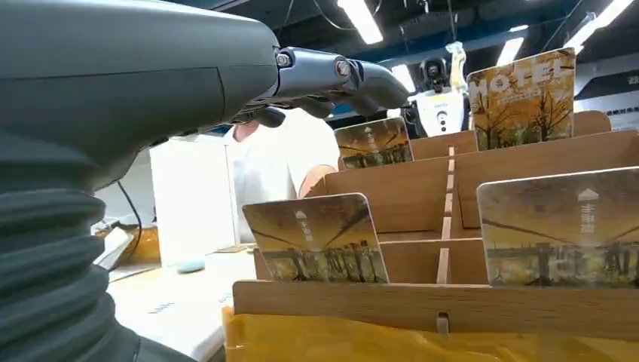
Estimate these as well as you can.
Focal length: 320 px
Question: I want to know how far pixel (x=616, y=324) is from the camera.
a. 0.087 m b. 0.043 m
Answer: a. 0.087 m

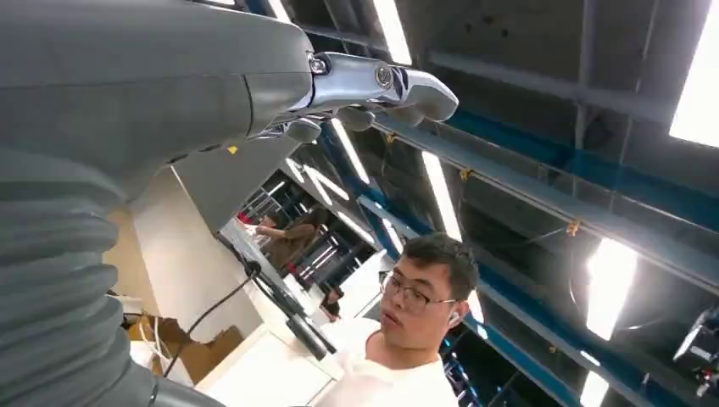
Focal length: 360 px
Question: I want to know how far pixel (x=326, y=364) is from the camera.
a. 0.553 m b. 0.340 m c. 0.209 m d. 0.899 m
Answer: a. 0.553 m

